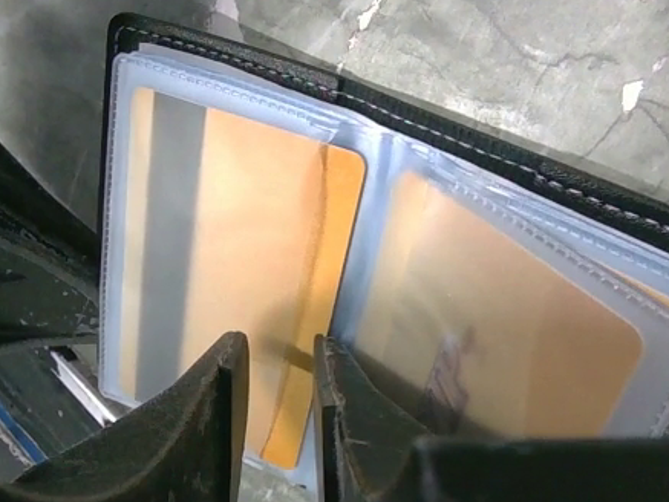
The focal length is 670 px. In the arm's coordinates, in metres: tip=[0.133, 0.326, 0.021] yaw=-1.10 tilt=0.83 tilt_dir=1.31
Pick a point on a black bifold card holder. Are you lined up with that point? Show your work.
Black bifold card holder: pixel (544, 308)
Spot straight below the gripper: (290, 345)
Error right in the image: about 0.055 m
Error up in the image: about 0.024 m
Image right, in the arm's axes = (cos(yaw), sin(yaw)) = (cos(-1.10), sin(-1.10)) = (0.454, -0.891)
Image up, in the arm's axes = (-sin(yaw), cos(yaw)) = (0.891, 0.454)
Move = error right * image right + error up * image up = 0.055 * (0.454, -0.891) + 0.024 * (0.891, 0.454) = (0.046, -0.038) m
Goal = tip + move = (0.133, 0.326) + (0.046, -0.038) = (0.179, 0.288) m
Distance to move = sqrt(0.046^2 + (-0.038)^2) = 0.060 m
Lined up (within 0.02 m)? 0.060 >= 0.02, so no
